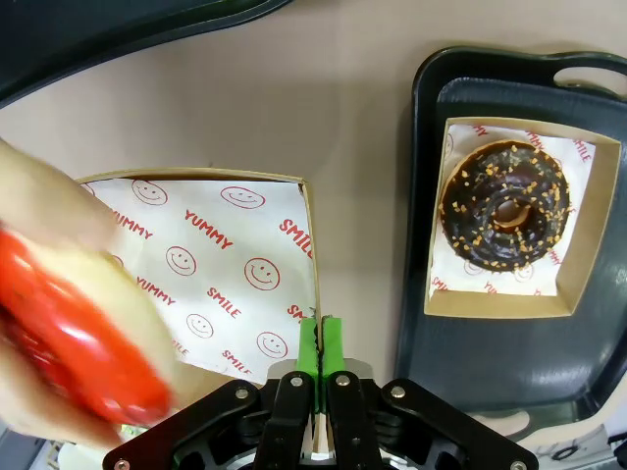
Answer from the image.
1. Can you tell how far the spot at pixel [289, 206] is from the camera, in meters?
The depth is 0.131 meters.
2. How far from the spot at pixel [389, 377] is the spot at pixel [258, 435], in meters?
Approximately 0.279 meters.
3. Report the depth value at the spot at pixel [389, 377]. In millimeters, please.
I'd say 342 millimeters.
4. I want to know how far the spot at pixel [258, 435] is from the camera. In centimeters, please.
Approximately 9.4 centimeters.
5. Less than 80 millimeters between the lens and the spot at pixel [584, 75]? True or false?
false
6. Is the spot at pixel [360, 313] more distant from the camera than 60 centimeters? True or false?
false
